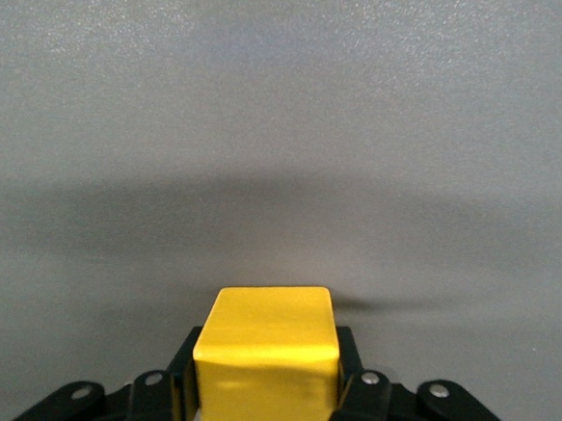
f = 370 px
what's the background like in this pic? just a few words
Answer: a plain, smooth grey surface
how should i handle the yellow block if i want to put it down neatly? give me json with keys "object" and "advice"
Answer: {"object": "yellow block", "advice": "keep a steady grip on its sides, lower it slowly until it rests flat, then let go gently"}
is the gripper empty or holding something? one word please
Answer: holding
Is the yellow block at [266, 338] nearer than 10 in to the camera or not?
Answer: yep
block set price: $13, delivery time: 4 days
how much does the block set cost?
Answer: the block set costs $13.
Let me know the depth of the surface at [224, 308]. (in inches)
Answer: roughly 5.6 in
